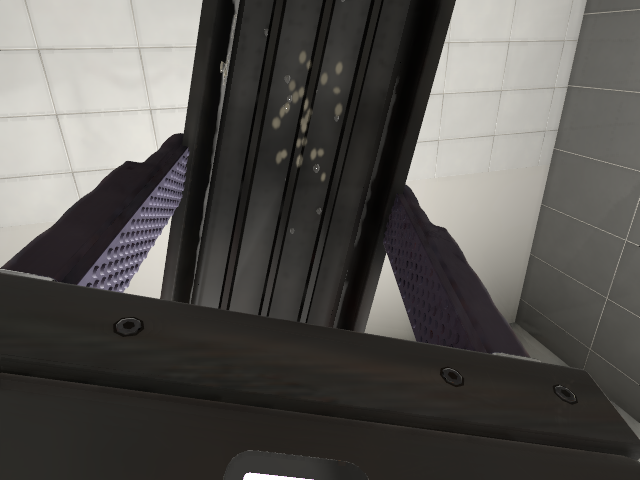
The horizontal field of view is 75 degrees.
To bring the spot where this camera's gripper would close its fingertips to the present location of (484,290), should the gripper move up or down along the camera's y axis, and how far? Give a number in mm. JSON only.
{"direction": "down", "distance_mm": 45}

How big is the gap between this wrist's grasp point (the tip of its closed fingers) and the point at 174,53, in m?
1.478

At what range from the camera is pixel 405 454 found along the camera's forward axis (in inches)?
2.37

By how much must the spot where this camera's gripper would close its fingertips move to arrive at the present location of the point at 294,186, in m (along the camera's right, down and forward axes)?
(0.001, 0.002, 0.006)

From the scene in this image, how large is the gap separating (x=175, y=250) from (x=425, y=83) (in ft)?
0.442

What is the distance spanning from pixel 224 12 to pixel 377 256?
0.418 feet

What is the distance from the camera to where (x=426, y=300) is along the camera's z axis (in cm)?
13.9

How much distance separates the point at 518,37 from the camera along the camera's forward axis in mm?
1818

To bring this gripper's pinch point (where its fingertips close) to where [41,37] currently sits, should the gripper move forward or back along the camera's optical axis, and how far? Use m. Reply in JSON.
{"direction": "forward", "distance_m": 1.117}

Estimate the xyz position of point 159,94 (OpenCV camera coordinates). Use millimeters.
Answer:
(-576, -522, 1488)

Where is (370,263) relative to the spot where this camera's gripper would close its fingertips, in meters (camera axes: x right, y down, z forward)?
(0.039, 0.040, -0.004)

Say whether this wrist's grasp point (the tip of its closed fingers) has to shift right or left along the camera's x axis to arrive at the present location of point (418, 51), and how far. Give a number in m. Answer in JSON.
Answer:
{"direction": "right", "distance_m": 0.058}

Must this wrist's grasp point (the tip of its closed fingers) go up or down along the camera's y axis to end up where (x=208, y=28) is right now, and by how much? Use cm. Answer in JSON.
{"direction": "up", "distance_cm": 5.7}

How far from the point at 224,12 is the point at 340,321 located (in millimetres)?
160

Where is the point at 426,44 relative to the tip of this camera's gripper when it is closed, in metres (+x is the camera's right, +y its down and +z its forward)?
(0.060, -0.056, -0.025)

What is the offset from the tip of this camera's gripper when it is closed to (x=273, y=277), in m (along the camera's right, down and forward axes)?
(-0.011, 0.049, 0.017)

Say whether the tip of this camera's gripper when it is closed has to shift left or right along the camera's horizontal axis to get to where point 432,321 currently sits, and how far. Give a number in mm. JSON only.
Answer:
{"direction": "right", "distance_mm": 50}

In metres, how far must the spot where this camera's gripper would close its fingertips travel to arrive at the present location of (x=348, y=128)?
0.039

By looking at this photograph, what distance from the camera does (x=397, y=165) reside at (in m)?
0.190

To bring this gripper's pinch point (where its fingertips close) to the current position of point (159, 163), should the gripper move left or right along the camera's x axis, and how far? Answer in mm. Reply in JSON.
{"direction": "left", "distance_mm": 46}
